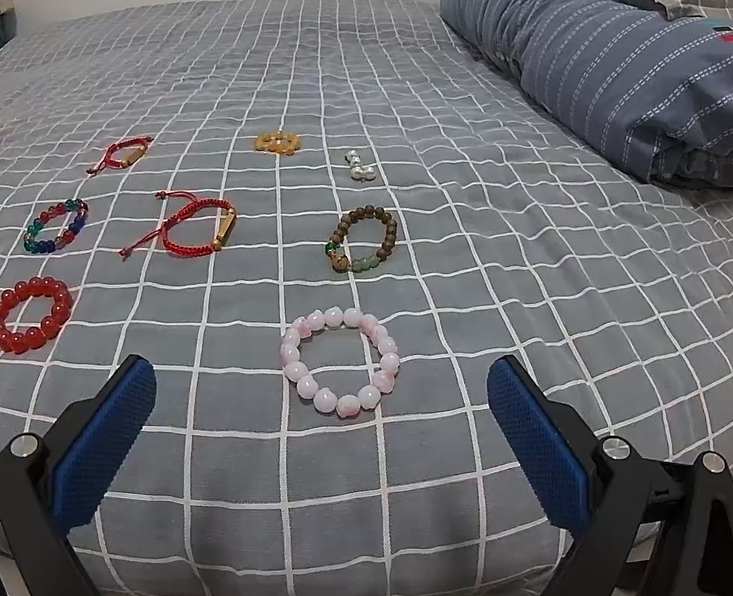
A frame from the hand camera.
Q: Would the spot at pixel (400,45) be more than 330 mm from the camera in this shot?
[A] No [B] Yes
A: [B]
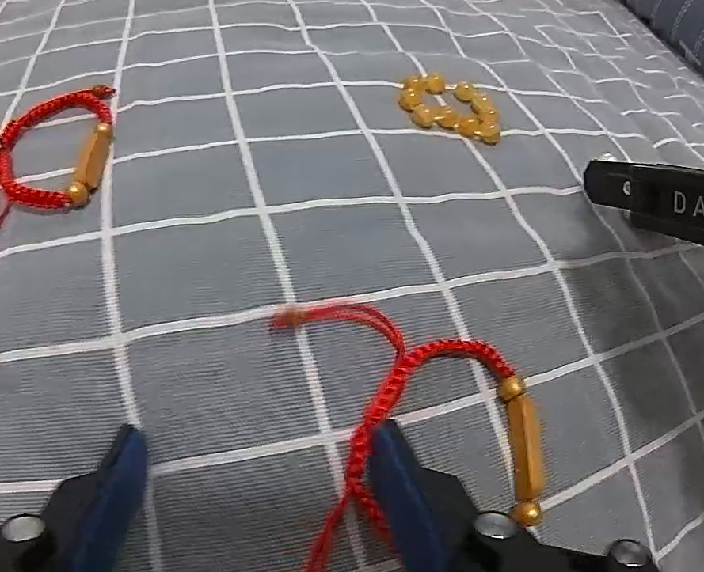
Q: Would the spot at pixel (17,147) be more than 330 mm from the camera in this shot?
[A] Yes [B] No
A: [B]
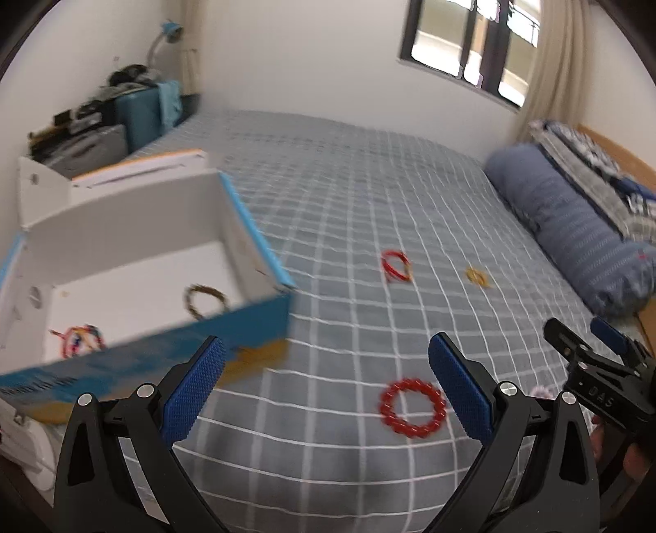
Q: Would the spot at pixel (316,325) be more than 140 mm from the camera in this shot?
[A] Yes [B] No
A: [A]
